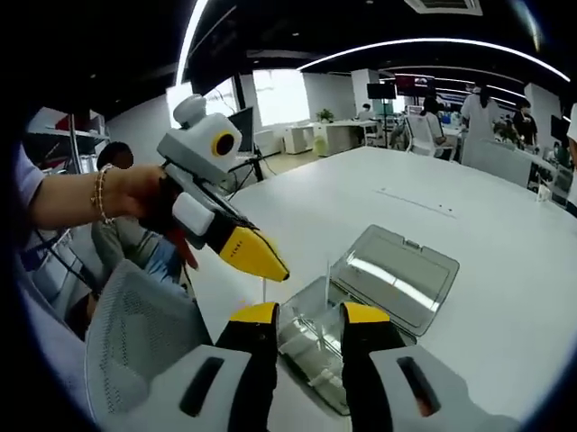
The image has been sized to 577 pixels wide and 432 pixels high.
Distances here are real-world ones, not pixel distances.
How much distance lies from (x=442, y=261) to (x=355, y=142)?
14.614 ft

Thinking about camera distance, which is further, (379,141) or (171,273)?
(379,141)

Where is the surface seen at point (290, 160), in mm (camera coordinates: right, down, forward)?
(-278, -1309, 4111)

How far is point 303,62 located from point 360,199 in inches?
221.09

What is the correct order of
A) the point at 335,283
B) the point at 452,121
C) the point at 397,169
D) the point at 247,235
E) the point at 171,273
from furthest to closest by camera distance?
the point at 452,121 > the point at 171,273 > the point at 397,169 > the point at 335,283 > the point at 247,235

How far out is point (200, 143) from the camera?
139mm

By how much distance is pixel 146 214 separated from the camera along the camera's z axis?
14.4 cm

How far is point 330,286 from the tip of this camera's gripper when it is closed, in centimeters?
13.4

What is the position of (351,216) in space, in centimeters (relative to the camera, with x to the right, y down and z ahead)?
(12.3, -0.6, 47.5)

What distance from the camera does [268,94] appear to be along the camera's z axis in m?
4.17

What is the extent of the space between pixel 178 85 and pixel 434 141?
16.048ft

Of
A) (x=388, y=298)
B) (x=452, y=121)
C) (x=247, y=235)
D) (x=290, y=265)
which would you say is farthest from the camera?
(x=452, y=121)

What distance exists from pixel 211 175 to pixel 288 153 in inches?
197.21

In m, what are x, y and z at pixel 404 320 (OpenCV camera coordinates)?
(0.120, 0.121, 0.177)

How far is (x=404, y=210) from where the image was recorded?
1.507 ft

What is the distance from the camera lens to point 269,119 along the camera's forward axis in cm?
441.2

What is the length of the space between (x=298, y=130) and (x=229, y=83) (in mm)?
2204

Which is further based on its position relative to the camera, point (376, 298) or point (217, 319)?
point (217, 319)

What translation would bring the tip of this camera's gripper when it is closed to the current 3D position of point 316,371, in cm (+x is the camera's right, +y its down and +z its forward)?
(0.2, 9.8, 1.7)

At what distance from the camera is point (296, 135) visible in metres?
4.42

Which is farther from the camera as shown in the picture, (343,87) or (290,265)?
(343,87)

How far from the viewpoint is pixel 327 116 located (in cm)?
408.1

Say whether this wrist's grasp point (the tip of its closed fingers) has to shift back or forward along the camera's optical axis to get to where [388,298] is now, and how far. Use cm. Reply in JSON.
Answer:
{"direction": "forward", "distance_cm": 8.4}

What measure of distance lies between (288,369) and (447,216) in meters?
0.49

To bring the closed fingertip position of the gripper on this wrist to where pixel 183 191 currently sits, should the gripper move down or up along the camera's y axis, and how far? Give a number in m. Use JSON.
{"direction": "up", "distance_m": 0.076}

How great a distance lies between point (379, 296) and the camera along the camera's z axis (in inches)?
8.59

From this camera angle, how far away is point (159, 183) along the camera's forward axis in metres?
0.13
